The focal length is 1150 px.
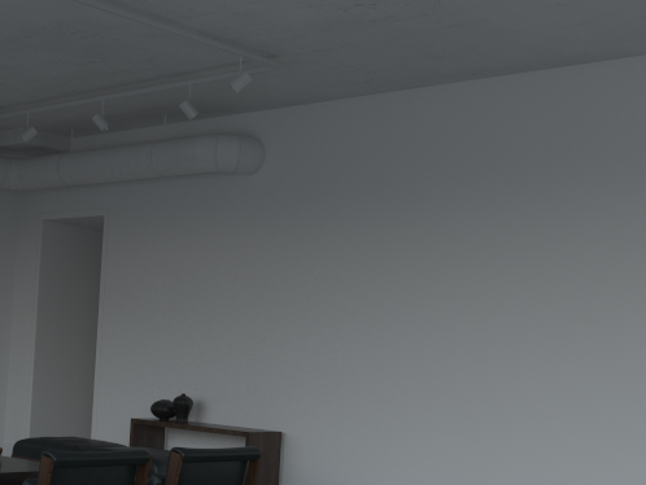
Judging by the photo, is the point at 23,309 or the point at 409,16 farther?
the point at 23,309

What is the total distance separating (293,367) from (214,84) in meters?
2.27

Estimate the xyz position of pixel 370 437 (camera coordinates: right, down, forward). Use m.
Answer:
(0.35, 1.44, 8.50)

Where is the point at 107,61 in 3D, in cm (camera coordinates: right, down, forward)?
(-153, -128, 813)

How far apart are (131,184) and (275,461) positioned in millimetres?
3067

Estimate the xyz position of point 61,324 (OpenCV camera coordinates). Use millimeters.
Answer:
(-2640, 829, 11428)

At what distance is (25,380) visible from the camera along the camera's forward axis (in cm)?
1119

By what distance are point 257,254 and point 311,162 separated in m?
0.89

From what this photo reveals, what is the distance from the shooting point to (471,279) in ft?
26.7

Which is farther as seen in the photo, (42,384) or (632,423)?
(42,384)

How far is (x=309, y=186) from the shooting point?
30.0 feet

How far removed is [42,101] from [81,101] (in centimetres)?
55

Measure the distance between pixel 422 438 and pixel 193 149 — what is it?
3015 millimetres

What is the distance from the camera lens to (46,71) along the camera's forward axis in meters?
8.50

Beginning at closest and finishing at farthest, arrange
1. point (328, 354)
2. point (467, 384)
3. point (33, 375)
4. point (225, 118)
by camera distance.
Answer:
1. point (467, 384)
2. point (328, 354)
3. point (225, 118)
4. point (33, 375)

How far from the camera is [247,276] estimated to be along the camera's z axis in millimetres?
9459

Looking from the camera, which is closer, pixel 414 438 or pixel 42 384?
pixel 414 438

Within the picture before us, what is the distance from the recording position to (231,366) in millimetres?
9454

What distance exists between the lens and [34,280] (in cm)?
1127

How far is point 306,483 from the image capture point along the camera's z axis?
883 centimetres

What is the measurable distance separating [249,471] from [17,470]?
1.61 m

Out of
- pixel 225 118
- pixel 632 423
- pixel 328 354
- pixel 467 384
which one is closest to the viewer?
pixel 632 423

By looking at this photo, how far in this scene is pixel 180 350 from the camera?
985 cm
